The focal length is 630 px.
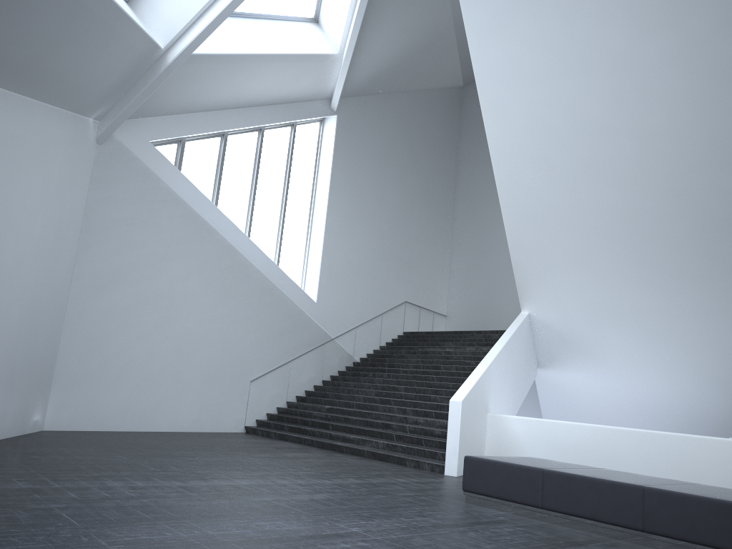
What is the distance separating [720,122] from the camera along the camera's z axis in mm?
9499

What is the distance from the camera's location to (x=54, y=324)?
1145 cm

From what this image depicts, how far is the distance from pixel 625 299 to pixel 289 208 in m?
9.52

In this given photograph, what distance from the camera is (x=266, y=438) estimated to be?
1470cm

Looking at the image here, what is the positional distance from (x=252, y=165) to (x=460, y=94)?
1318cm

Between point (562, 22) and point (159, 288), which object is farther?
point (159, 288)

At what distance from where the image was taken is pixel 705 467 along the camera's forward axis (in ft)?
30.9

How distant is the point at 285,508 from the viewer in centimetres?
636

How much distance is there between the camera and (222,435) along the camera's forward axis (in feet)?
46.8

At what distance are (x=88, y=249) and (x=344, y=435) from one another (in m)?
6.41

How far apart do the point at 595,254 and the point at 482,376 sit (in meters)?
3.63

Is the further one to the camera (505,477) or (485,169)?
(485,169)

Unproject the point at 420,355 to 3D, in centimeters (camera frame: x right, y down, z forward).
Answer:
(162, 240, 1878)

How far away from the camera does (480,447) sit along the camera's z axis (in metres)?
12.1

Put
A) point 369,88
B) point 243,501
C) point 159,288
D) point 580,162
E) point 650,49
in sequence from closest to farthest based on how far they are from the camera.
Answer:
point 243,501, point 650,49, point 580,162, point 159,288, point 369,88

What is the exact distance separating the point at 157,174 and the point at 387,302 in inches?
397

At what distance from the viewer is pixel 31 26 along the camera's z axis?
768 centimetres

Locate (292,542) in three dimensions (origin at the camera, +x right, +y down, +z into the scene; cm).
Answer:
(-58, 211, 500)

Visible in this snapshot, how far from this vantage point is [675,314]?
12.8 metres

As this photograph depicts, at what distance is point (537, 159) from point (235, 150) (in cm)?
801

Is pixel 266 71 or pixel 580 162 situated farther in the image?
pixel 266 71

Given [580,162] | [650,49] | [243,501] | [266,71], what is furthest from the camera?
[266,71]

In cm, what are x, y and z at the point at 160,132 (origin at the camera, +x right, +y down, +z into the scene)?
(-450, -311, 1389)
